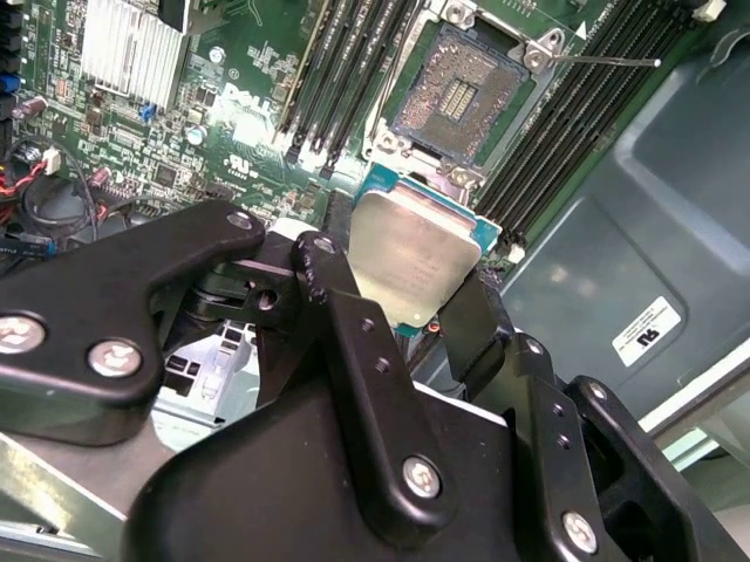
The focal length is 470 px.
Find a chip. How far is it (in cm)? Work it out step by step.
Location: (466, 82)
Opposite edges: (433, 151), (488, 47)
Span in pixels = sqrt((488 - 433)^2 + (151 - 47)^2) = 118 px
Physical span ≈ 5.8 cm
Depth = focal length * physical span / span in pixels = 470 * 5.8 / 118 = 23.1 cm
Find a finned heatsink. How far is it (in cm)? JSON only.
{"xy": [134, 53], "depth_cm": 22.7}
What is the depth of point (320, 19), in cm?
22.4
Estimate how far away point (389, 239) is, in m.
0.143
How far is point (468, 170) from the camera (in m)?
0.265
